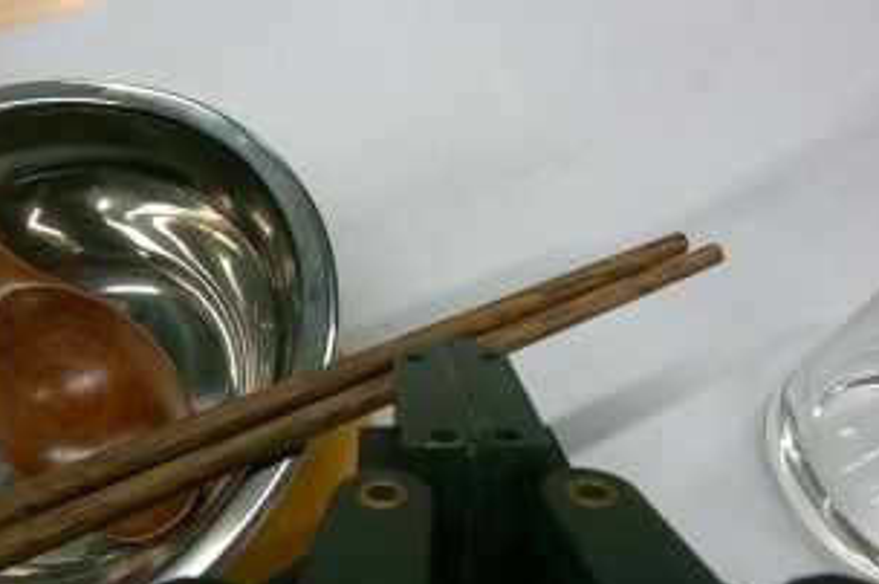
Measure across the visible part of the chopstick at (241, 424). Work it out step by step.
Real size ~ 1.0 cm
Edge pixels: (233, 403), (255, 460)
Apparent size = sqrt((255 - 233)**2 + (460 - 403)**2) = 61 px
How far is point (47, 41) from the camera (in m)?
0.23
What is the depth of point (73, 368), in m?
0.14
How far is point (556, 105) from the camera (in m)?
0.22
